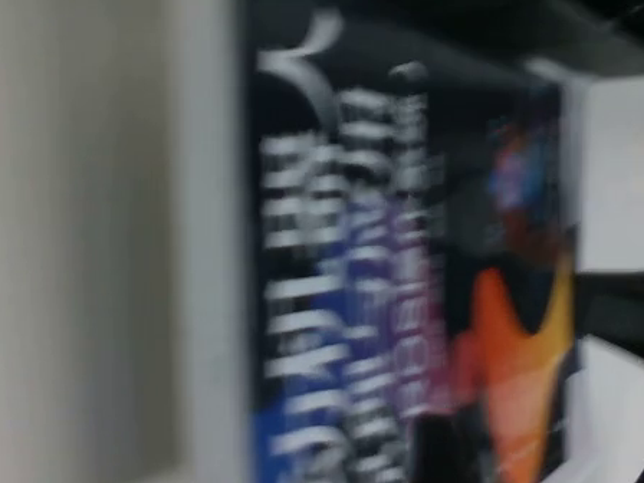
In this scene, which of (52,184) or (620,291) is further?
(620,291)

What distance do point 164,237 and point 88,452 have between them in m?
0.068

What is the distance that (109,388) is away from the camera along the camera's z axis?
0.247 meters

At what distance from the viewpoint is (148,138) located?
264 millimetres

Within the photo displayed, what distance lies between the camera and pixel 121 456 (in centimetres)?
24.9

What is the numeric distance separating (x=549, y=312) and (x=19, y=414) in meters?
0.247

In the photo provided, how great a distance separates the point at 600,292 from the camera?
1.333 feet

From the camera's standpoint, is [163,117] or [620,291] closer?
[163,117]

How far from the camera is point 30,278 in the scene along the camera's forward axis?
0.230m

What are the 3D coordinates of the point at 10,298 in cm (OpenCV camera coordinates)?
(-8.0, 1.5, 22.4)

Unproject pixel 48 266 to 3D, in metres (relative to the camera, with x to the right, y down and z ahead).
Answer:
(-0.074, 0.007, 0.235)

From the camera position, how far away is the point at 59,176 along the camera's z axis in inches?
9.46

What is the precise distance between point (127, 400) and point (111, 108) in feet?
0.280

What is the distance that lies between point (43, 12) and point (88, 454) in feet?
0.401

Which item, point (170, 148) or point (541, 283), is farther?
point (541, 283)

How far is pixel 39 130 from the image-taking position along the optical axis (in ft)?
0.777

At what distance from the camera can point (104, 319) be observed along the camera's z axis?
246mm

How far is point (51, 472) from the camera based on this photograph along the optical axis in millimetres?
230

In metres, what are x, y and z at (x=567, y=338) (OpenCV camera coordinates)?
(0.118, 0.047, 0.420)
